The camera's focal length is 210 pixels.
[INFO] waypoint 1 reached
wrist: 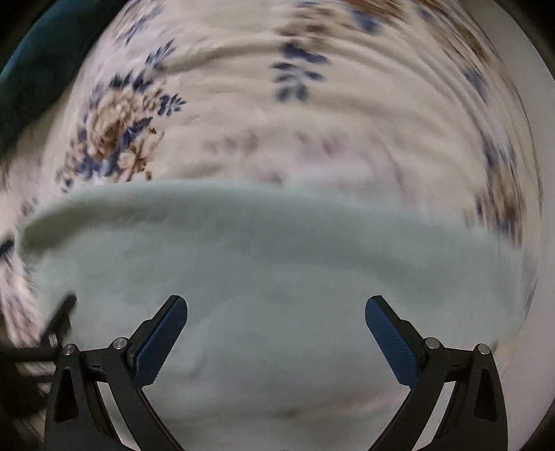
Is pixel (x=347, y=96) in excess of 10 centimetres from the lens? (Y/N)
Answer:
Y
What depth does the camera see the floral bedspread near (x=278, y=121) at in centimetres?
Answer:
Roughly 20.0 centimetres
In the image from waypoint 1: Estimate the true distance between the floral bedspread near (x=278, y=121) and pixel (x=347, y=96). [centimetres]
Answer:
Roughly 8.7 centimetres
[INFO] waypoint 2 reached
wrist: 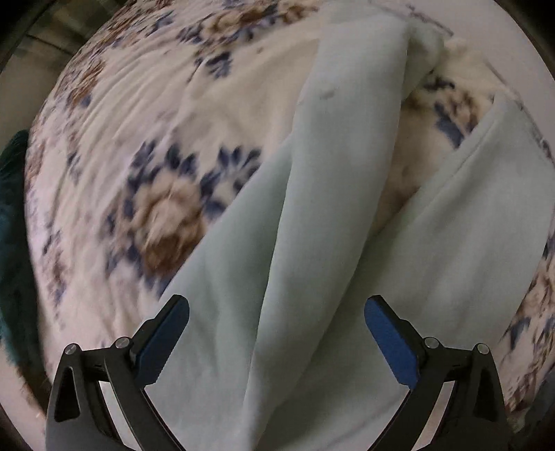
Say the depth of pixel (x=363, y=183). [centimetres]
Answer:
Roughly 10.8 centimetres
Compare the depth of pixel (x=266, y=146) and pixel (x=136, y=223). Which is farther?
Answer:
Pixel (x=136, y=223)
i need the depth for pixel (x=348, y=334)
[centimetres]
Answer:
Roughly 13.5 centimetres
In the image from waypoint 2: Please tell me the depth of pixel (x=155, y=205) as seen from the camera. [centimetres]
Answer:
Roughly 19.2 centimetres
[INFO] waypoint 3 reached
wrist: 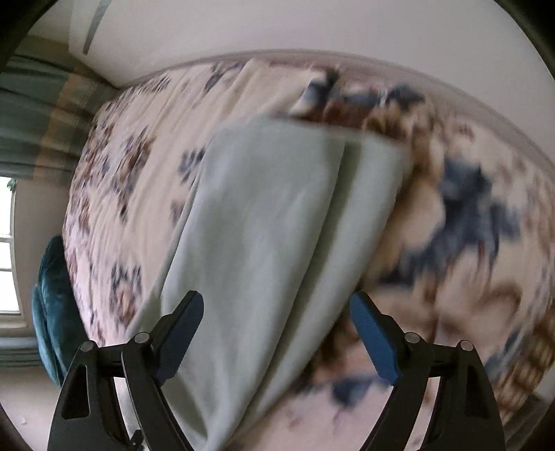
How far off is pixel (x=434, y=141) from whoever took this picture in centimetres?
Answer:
Roughly 16.0 centimetres
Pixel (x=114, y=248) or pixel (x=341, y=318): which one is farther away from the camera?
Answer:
Pixel (x=114, y=248)
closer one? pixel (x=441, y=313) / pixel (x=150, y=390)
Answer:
Pixel (x=150, y=390)
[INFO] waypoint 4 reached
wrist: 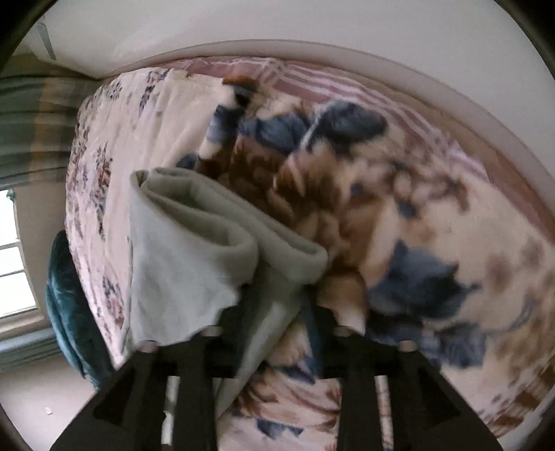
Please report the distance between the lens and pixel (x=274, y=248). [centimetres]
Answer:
Roughly 11.9 centimetres
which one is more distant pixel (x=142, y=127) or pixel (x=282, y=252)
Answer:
Pixel (x=142, y=127)
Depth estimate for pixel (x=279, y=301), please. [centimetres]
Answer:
Roughly 13.0 centimetres
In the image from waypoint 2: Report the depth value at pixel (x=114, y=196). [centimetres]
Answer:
Roughly 20.4 centimetres
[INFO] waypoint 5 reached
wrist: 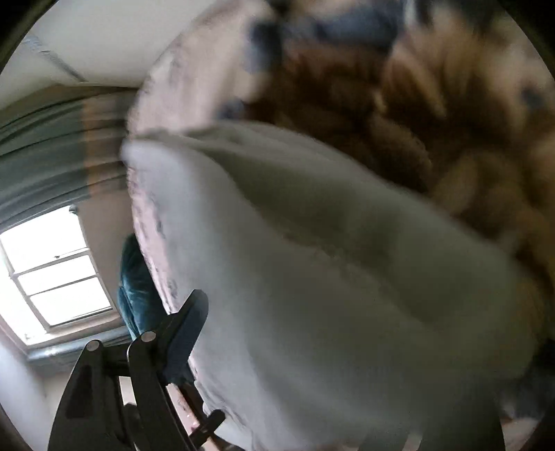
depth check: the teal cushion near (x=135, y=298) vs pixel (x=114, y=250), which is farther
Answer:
Pixel (x=114, y=250)
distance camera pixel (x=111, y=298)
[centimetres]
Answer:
Roughly 172.2 centimetres
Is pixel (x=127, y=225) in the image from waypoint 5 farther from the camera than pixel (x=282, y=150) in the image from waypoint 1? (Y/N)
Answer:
Y
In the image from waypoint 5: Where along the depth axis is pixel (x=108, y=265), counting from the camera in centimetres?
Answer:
Roughly 156.1 centimetres
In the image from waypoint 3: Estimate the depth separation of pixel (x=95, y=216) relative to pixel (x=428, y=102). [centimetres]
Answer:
Roughly 35.4 centimetres
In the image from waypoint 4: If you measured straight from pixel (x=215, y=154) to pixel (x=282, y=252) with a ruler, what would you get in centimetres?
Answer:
Roughly 10.7 centimetres
